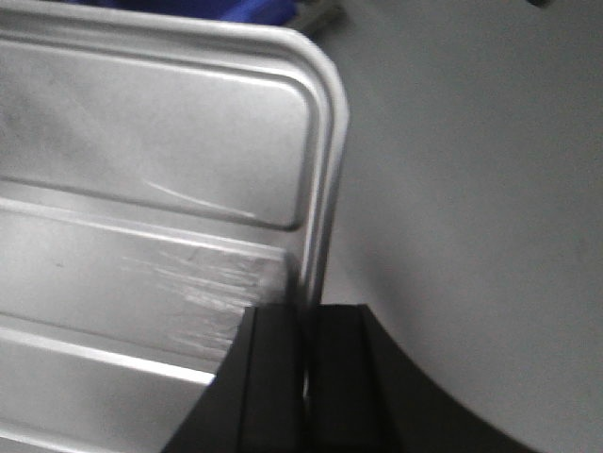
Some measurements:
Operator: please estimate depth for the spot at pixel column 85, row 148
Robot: About 5.0 inches.
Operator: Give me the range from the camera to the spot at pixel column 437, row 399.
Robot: Estimated at 2.8 inches.
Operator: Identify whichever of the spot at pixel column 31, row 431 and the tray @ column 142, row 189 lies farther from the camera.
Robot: the spot at pixel column 31, row 431
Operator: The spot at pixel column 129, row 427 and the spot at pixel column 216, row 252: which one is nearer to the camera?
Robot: Should be the spot at pixel column 216, row 252.
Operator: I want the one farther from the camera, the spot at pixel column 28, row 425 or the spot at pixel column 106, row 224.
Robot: The spot at pixel column 28, row 425 is deeper.
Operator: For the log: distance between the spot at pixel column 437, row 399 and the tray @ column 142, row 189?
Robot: 3.6 inches or so.
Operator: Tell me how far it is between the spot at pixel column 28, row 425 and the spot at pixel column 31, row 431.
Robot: I get 0.1 inches.
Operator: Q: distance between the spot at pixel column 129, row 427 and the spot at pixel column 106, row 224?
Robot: It's about 2.7 inches.
